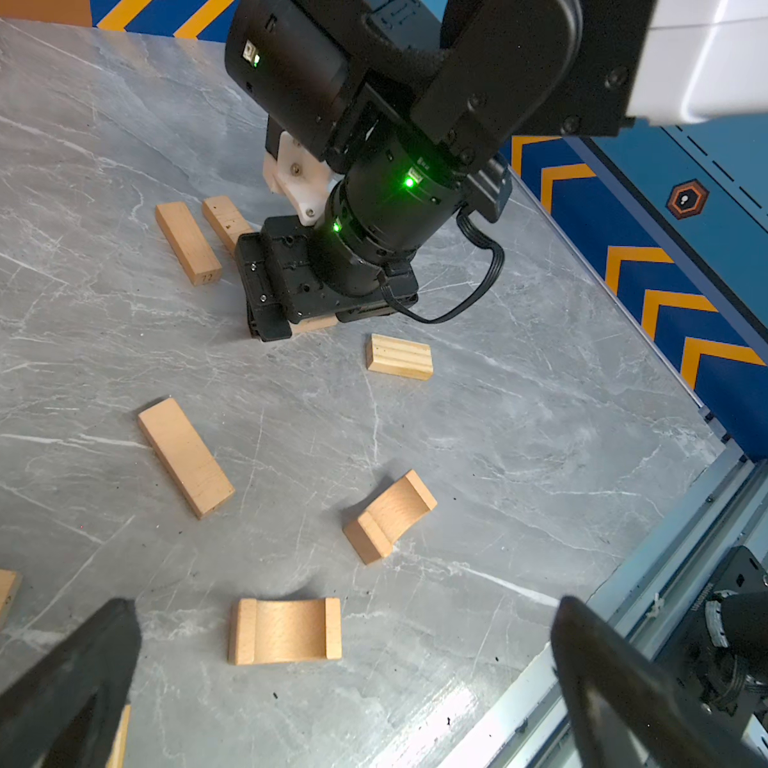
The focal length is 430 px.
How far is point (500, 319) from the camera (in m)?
0.48
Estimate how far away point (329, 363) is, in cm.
37.2
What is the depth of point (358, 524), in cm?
28.6
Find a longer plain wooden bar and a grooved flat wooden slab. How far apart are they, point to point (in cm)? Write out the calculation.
Longer plain wooden bar: at (185, 457), depth ≈ 27.8 cm
Grooved flat wooden slab: at (400, 357), depth ≈ 38.4 cm
Offset in the image plane ≈ 16.5 cm
Depth offset = 38.4 - 27.8 = 10.6 cm
Distance = √(offset in the image plane² + depth offset²) = √(16.5² + 10.6²) = 19.6 cm
